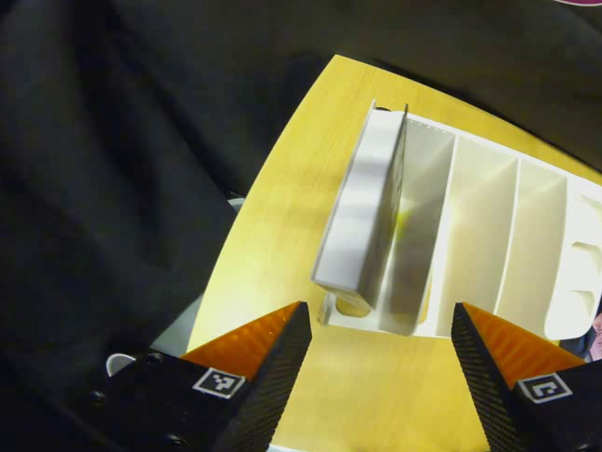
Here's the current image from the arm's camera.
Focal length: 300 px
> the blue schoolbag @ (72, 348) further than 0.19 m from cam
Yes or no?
There isn't a blue schoolbag in this view.
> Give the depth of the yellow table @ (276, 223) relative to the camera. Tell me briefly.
Looking through the camera, the yellow table @ (276, 223) is about 0.402 m away.
